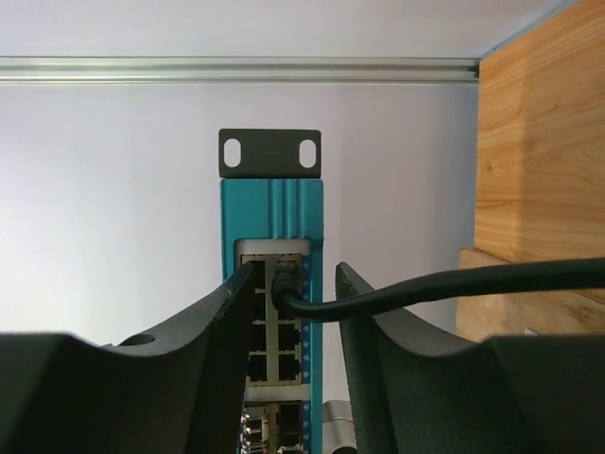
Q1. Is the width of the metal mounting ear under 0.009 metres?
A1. No

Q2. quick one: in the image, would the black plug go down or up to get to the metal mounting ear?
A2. Up

